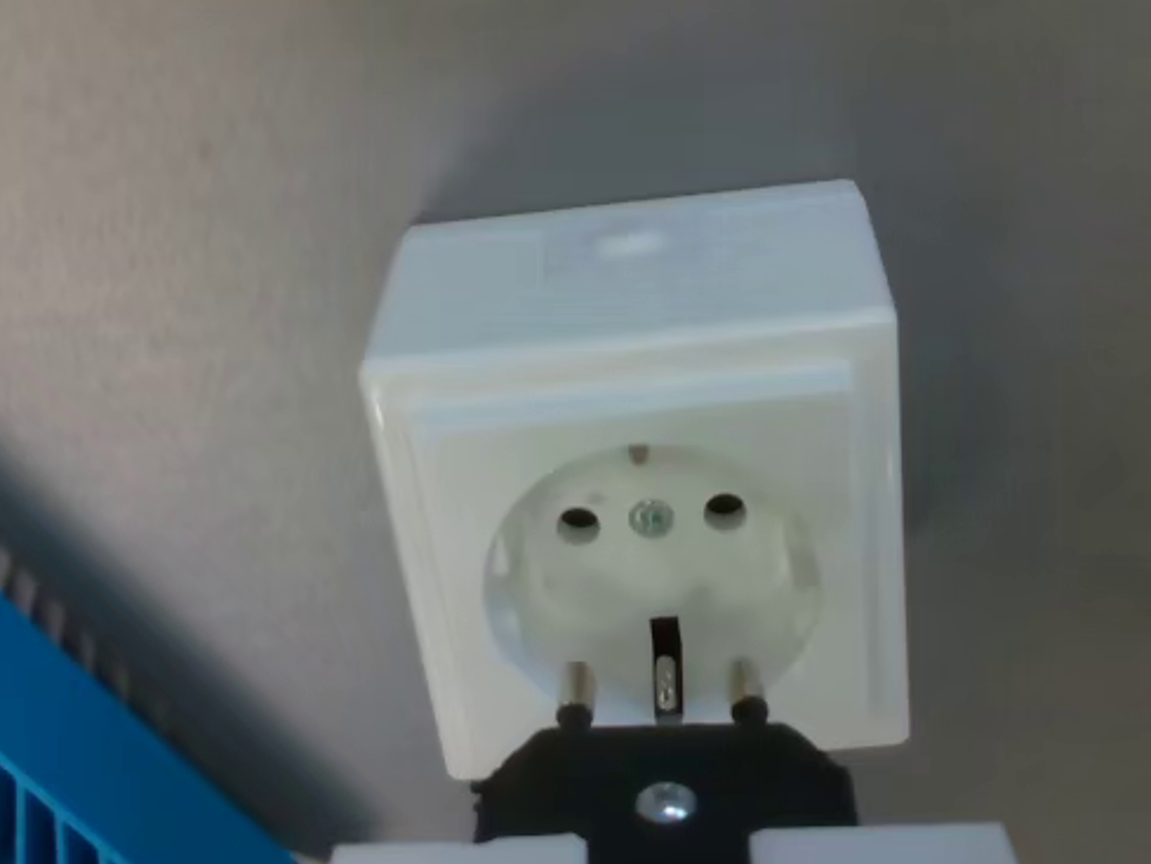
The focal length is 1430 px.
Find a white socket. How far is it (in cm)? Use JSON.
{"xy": [631, 366], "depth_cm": 15.5}
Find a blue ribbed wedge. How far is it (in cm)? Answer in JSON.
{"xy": [29, 796], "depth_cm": 21.3}
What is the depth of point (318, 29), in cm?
18.6
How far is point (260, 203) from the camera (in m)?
0.197
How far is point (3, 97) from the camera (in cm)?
19.1
